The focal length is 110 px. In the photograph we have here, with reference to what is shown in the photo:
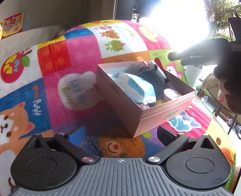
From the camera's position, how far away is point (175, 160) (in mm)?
55

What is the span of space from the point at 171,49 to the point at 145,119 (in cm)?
50.5

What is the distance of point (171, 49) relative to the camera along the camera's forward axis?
51.6 cm

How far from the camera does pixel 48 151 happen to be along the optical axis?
59 mm

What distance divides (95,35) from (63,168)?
394mm

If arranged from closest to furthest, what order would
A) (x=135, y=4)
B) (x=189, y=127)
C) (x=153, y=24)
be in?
(x=189, y=127) < (x=135, y=4) < (x=153, y=24)

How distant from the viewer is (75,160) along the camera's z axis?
62 millimetres

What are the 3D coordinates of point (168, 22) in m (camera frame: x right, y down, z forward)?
(1.025, -1.664, 1.869)

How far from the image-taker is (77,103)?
26.0 centimetres

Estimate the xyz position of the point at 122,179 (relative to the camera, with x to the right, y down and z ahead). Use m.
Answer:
(0.001, 0.040, 0.045)

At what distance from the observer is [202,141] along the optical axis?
0.07 m

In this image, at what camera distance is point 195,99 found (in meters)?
0.37

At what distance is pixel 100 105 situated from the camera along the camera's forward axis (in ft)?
0.87

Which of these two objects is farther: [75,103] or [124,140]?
[75,103]

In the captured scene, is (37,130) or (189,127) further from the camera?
(189,127)

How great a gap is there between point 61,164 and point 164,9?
2.39 meters

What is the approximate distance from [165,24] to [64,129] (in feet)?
9.22
